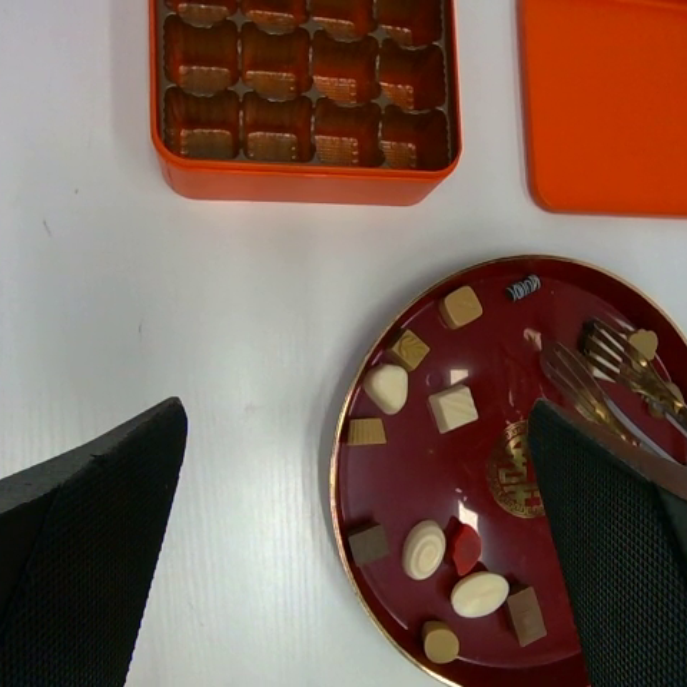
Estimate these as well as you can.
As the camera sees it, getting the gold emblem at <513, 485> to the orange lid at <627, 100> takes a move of 10.5cm to the right, 29.7cm up and 4.9cm forward.
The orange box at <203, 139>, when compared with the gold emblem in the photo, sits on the left.
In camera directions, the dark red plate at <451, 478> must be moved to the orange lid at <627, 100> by 15.1cm to the right, 28.9cm up and 5.9cm forward.
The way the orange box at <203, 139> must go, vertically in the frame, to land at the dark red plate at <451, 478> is down.
